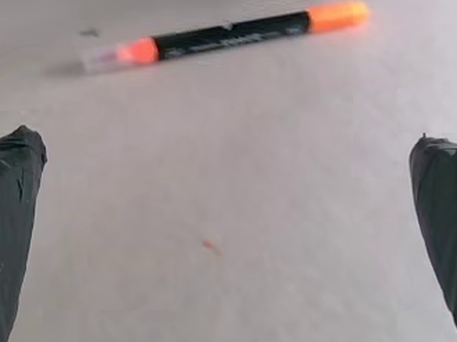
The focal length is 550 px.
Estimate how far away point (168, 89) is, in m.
0.25
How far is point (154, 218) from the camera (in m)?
0.22
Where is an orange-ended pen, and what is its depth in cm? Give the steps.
Pixel: (328, 17)
Edge pixels: (85, 62), (367, 10)
Apparent size = √((367 - 85)² + (62 - 10)²) = 287 px
Actual size ≈ 14.9 cm
Depth = focal length · actual size / apparent size = 550 · 14.9 / 287 = 28.6 cm
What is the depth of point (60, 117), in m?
0.24
